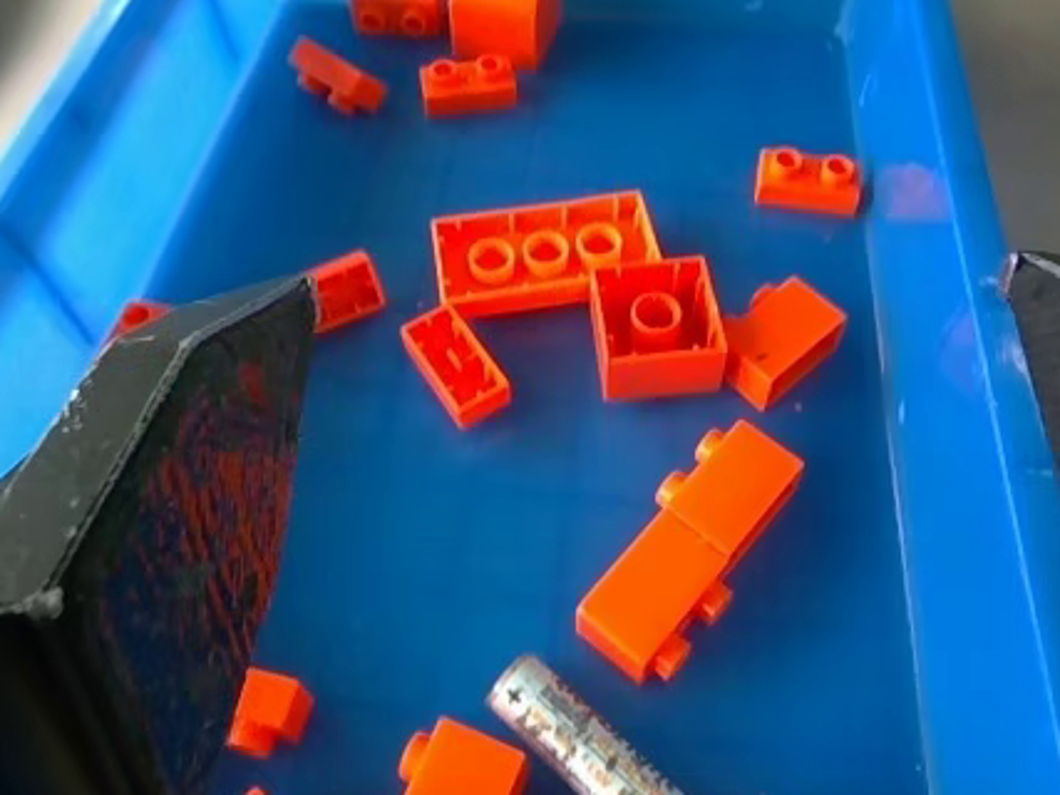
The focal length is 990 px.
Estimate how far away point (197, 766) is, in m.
0.070
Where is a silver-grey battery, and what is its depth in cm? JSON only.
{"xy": [534, 701], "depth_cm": 19.3}
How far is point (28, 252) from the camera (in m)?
0.227
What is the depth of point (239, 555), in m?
0.077
